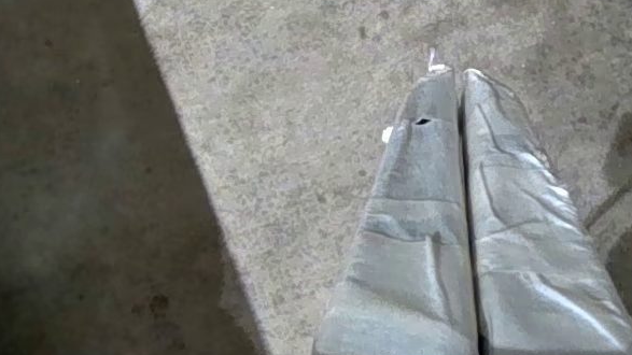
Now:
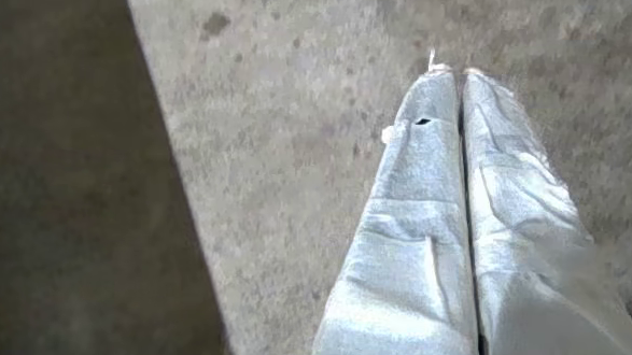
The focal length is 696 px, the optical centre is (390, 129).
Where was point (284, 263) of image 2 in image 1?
[284, 162]
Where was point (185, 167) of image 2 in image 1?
[162, 53]
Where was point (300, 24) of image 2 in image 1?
out of view
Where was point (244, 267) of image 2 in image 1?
[239, 167]
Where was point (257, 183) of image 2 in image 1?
[248, 72]
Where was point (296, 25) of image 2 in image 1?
out of view
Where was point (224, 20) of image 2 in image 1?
out of view
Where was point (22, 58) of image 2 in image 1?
out of view
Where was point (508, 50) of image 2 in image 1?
out of view
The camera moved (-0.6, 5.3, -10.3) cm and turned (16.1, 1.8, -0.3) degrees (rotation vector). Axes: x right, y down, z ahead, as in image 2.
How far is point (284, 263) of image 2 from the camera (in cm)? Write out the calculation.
In image 1: (284, 162)
Lens distortion: small
Without the rotation = (284, 162) rotated by (-16.1, -1.8, 0.3) degrees = (254, 366)
Shift in y = 366 - 263 = 103 px
Pixels from centre = 366 - 129 = 237 px
Depth = (focal length × move down - pixels from centre × move ahead) / shift = (696 × 5.3 - 237 × (-10.3)) / 103 = (3688.8 - (-2441.1)) / 103 = 6129.9 / 103 = 59.5 cm
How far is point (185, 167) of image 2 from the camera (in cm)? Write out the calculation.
In image 1: (162, 53)
Lens distortion: small
Without the rotation = (162, 53) rotated by (-16.1, -1.8, 0.3) degrees = (135, 249)
Shift in y = 249 - 167 = 82 px
Pixels from centre = 249 - 129 = 120 px
Depth = (focal length × move down - pixels from centre × move ahead) / shift = (696 × 5.3 - 120 × (-10.3)) / 82 = (3688.8 - (-1236)) / 82 = 4924.8 / 82 = 60.1 cm
